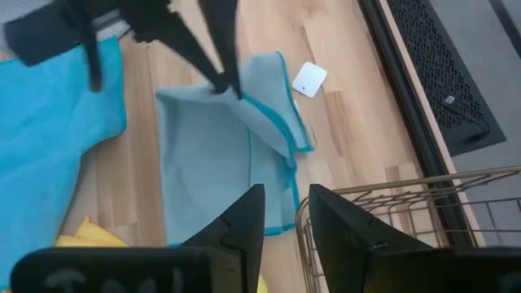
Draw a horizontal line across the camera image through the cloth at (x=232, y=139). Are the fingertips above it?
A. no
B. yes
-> A.
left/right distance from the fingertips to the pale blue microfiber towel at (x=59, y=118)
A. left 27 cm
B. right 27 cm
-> A.
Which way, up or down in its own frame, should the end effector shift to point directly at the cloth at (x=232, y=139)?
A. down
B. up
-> A.
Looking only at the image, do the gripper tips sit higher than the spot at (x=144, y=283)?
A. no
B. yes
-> B.
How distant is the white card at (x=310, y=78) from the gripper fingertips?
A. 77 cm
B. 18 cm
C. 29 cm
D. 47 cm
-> C.
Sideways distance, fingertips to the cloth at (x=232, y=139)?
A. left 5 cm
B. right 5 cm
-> A.
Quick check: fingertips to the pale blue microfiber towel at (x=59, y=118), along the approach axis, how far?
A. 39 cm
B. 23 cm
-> B.
